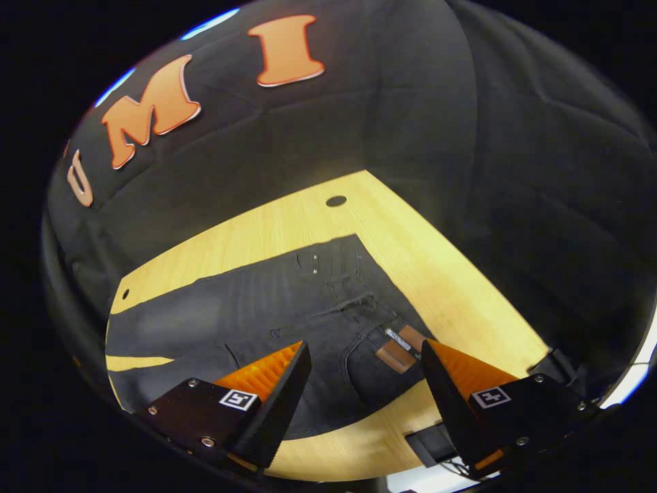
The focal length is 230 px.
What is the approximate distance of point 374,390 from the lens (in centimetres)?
18.8

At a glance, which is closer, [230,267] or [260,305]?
[260,305]

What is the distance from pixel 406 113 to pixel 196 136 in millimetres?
559

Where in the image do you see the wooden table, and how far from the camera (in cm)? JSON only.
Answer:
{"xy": [442, 274], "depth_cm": 32.0}

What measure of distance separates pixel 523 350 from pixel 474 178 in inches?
23.02

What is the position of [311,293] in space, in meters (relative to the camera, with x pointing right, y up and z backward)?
(-0.029, -0.083, -0.338)

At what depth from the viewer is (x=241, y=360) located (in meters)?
0.26

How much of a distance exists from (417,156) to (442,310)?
51.3cm

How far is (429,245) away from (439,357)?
0.31 meters

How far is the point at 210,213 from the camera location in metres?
0.61

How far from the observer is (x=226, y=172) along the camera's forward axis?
1.748ft

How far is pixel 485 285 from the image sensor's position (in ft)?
0.90

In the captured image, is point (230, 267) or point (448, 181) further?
point (448, 181)

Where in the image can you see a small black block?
[432, 443]

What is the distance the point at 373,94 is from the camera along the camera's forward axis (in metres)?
0.44

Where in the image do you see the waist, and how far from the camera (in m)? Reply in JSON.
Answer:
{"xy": [339, 300], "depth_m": 0.311}

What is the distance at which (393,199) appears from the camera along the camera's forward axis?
1.689ft

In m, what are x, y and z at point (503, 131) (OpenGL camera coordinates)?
(0.440, 0.357, -0.365)

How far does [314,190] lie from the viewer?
2.083ft

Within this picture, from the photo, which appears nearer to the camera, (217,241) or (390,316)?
(390,316)
